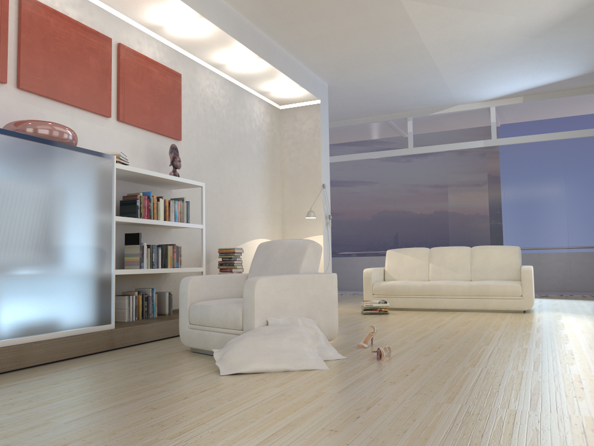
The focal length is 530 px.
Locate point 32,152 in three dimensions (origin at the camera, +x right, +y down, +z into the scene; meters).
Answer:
(-1.80, -0.48, 3.62)

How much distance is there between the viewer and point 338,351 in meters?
3.93

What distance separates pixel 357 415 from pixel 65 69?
400 centimetres

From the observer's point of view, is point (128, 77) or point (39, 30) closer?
point (39, 30)

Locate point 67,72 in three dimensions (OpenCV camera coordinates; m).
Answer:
(-2.04, -1.34, 4.73)

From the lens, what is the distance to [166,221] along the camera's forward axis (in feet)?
17.2

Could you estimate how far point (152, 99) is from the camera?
18.9ft

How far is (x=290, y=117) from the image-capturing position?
8.63 m

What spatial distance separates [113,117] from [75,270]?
1.96 metres

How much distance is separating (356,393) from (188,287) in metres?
1.84

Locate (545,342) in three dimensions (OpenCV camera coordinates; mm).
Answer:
(1962, 945, 4182)

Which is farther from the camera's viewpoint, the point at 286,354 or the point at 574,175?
the point at 574,175

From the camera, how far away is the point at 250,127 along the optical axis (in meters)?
7.79

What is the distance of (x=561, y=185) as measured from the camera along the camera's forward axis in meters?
9.24

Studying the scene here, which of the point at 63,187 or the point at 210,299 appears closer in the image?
the point at 63,187

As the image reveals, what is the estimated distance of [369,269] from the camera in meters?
7.38

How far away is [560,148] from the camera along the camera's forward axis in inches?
365

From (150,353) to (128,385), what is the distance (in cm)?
108

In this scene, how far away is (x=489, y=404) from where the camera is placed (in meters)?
2.42

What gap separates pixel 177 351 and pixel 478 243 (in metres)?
7.12

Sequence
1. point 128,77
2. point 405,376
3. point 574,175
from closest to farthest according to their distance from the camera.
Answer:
point 405,376 → point 128,77 → point 574,175

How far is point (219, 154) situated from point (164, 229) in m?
1.52

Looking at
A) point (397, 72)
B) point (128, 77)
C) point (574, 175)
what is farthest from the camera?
point (574, 175)
